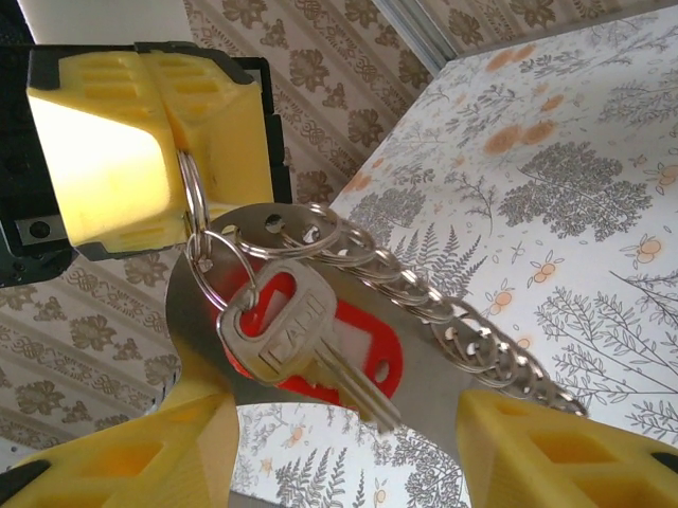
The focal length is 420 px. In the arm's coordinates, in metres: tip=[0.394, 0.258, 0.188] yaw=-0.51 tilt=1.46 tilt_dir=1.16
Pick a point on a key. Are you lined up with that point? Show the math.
Key: pixel (289, 341)
Where the gripper would land, going straight down: (347, 411)
Error right in the image ≈ 0.006 m, ignoring height (the point only appears left of the landing spot because of the viewpoint)
Error up in the image ≈ 0.002 m
Image right, in the arm's axes = (cos(yaw), sin(yaw)) = (cos(-0.51), sin(-0.51)) = (0.873, -0.488)
Image up, in the arm's axes = (-sin(yaw), cos(yaw)) = (0.488, 0.873)
Move = error right · image right + error up · image up = 0.006 · (0.873, -0.488) + 0.002 · (0.488, 0.873) = (0.006, -0.001) m
Target = tip + move = (0.394, 0.258) + (0.006, -0.001) = (0.400, 0.257) m
Length of the move = √(0.006² + (-0.001)²) = 0.006 m
Lined up (within 0.02 m)? 0.006 < 0.02, so yes
